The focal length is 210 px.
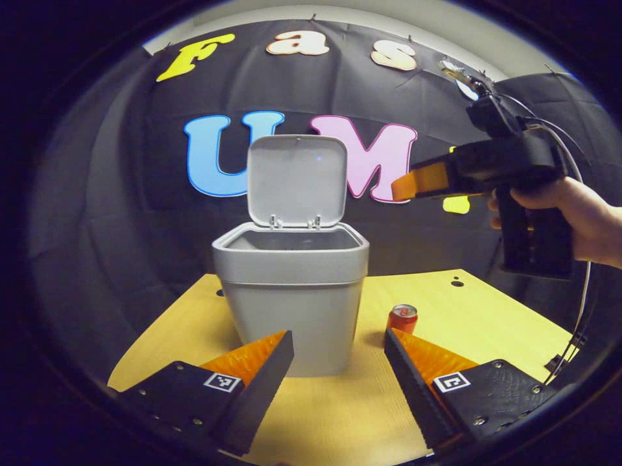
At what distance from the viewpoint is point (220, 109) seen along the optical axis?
52.9cm

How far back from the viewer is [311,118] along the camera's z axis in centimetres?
56.3

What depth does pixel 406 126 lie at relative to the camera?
56.6cm

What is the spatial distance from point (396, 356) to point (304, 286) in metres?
0.15

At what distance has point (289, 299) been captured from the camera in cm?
24.8

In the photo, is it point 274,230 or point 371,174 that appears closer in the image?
point 274,230

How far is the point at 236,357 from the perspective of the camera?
0.10m

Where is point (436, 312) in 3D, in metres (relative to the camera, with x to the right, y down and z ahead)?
(0.365, 0.272, 0.490)

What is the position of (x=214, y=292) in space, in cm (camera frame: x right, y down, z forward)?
(-33.4, 22.4, 62.3)

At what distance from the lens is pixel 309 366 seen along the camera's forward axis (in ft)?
0.99

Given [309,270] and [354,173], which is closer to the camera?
[309,270]

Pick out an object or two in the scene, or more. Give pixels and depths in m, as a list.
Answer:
- pale yellow wood-grain desktop (494, 320): 0.382 m

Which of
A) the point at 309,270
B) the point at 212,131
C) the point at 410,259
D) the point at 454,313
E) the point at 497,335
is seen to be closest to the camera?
the point at 309,270

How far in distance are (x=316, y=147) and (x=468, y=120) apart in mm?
730

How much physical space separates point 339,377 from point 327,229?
346 millimetres

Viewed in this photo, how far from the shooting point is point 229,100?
52.0cm

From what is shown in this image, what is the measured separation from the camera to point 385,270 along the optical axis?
2.473 feet

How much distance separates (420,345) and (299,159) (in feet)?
1.26
